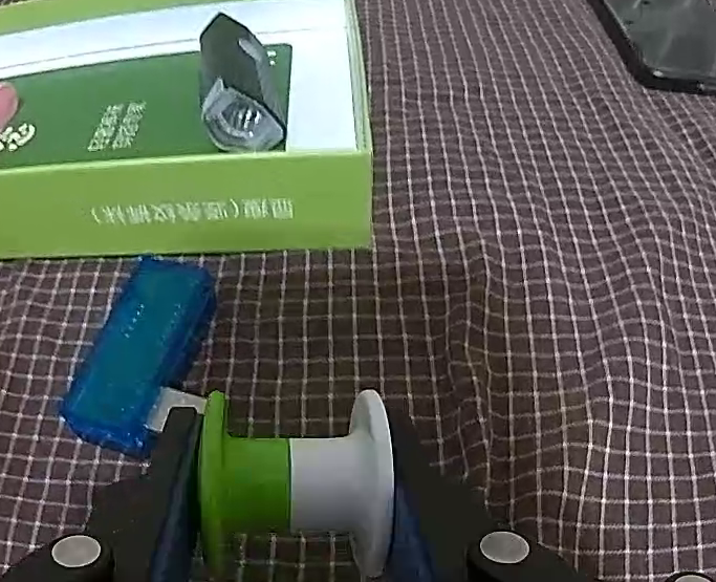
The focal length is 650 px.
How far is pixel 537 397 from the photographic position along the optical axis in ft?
0.508

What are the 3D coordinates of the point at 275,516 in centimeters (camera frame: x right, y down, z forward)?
(-1.3, 3.6, 9.8)

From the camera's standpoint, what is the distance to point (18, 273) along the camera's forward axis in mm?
184

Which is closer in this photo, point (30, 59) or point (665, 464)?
point (665, 464)

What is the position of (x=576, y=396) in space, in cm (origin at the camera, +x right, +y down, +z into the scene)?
(5.5, 2.7, 15.4)

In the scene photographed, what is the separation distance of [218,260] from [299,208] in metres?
0.031

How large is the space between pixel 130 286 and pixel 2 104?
0.137 meters

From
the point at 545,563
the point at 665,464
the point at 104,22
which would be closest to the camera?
the point at 545,563

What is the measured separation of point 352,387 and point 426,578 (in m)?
0.087

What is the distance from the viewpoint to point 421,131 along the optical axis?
0.741ft

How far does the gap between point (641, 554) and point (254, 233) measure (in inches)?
5.22

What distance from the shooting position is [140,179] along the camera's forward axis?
6.47 inches

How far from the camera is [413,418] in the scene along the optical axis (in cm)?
15.4

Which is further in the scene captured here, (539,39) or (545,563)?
(539,39)

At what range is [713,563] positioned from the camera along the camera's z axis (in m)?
0.125

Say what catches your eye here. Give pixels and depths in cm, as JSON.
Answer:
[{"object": "green-and-white spool", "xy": [295, 485], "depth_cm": 9.9}]

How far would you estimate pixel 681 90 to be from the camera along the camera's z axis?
0.251 meters

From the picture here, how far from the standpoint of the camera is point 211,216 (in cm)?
17.6
